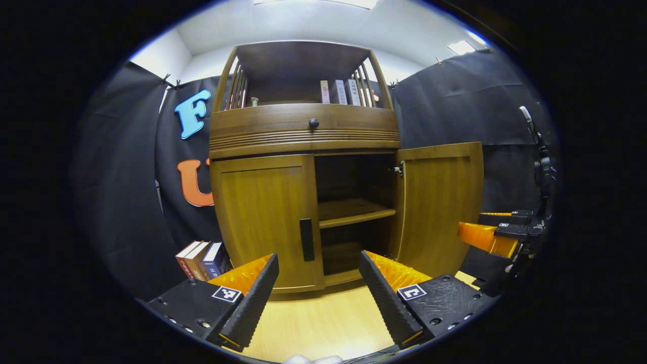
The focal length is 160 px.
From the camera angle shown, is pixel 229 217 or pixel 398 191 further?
pixel 398 191

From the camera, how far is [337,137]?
408mm

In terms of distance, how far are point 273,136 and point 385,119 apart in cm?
33.9

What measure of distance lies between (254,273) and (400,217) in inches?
18.73

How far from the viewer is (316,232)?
0.417m

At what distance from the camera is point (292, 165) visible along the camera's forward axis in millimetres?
389

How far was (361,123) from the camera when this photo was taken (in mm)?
422

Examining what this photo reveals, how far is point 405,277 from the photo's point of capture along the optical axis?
8.6cm

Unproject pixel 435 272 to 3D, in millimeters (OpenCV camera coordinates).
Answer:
(332, 291, 313)

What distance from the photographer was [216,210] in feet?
1.148

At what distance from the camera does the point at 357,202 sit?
0.645m

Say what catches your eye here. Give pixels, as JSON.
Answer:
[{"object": "pale wood floor", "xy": [323, 318]}]

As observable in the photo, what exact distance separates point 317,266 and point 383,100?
666 mm

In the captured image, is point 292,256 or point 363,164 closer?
point 292,256

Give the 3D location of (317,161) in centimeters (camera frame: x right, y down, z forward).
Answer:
(-1.6, -12.4, 76.2)

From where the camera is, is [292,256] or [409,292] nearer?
[409,292]

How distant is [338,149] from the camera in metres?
0.417

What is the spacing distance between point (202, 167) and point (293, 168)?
2.144ft
